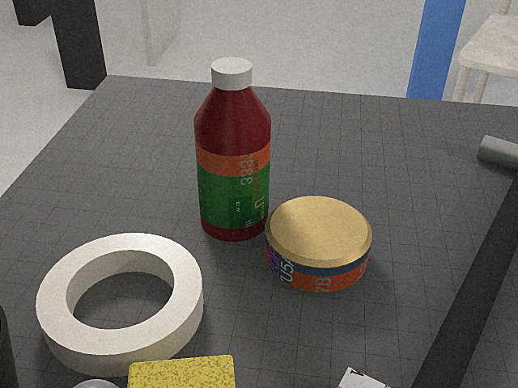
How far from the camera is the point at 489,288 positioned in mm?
379

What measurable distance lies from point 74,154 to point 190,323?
0.902 feet

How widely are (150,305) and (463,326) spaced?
0.222 meters

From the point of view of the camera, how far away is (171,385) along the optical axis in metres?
0.297

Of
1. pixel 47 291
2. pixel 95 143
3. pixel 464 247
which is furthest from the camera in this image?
pixel 95 143

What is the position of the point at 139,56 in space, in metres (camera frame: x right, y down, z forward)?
(-0.555, -0.642, 2.440)

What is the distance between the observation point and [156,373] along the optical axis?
0.303 metres

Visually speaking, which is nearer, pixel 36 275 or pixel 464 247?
pixel 36 275

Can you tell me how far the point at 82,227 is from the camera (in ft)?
1.515

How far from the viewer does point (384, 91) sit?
86.01 inches

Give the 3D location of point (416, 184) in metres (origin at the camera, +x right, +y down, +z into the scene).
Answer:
(0.156, -0.009, 0.520)

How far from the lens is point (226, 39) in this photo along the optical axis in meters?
2.624

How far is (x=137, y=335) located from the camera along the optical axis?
1.122 feet

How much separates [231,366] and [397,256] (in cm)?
19.2

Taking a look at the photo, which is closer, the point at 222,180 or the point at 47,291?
the point at 47,291

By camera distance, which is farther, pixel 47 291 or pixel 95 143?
pixel 95 143

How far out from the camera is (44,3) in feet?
9.126

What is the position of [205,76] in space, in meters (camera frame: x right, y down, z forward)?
(-0.234, -0.511, 2.277)

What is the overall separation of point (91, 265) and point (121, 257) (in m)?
0.023

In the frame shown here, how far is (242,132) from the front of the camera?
388 mm

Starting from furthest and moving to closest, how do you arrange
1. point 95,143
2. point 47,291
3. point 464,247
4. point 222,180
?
point 95,143 → point 464,247 → point 222,180 → point 47,291

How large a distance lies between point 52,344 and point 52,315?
19 millimetres

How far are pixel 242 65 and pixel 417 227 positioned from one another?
215mm
